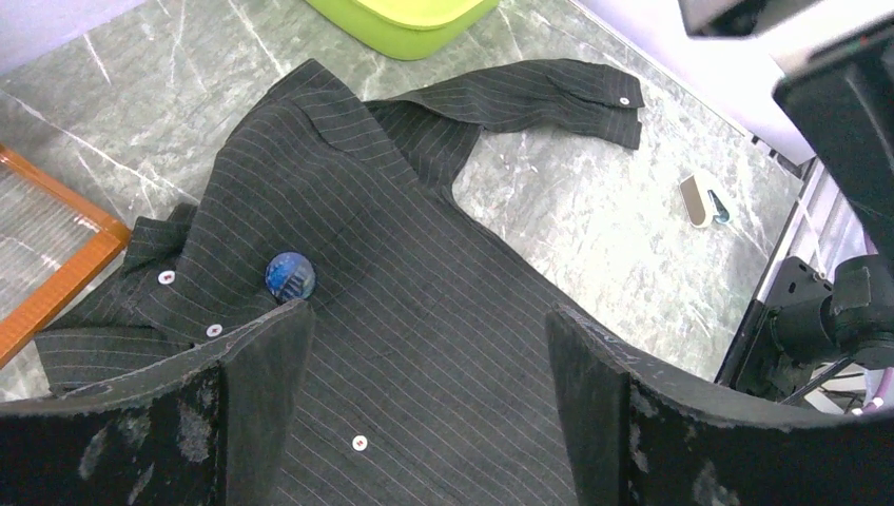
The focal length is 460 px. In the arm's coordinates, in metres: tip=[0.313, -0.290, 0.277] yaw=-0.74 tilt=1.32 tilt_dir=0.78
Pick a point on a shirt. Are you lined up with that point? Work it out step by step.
Shirt: pixel (443, 316)
Spot straight below the gripper: (374, 401)
Error right in the picture ≈ 0.056 m
Error up in the picture ≈ 0.075 m
Picture right, in the arm's axes = (cos(yaw), sin(yaw)) = (cos(-0.74), sin(-0.74)) = (0.738, -0.674)
Picture up, in the arm's axes = (-sin(yaw), cos(yaw)) = (0.674, 0.738)
Move = error right × picture right + error up × picture up = 0.056 × (0.738, -0.674) + 0.075 × (0.674, 0.738) = (0.092, 0.018) m
New position = tip + move = (0.313, -0.290) + (0.092, 0.018) = (0.405, -0.272) m
Distance to move = √(0.092² + 0.018²) = 0.094 m
Lined up (within 0.02 m)? 0.094 ≥ 0.02, so no
